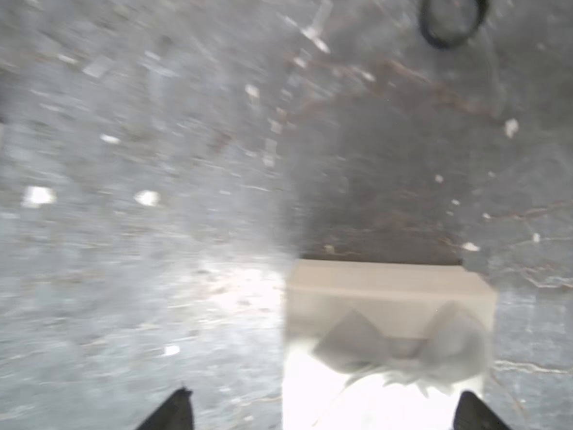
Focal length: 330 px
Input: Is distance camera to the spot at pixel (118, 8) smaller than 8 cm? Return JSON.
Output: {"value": false}
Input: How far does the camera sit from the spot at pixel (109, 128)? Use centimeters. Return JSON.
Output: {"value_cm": 14.9}
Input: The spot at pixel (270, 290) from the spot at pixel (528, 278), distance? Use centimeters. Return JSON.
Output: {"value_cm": 11.3}
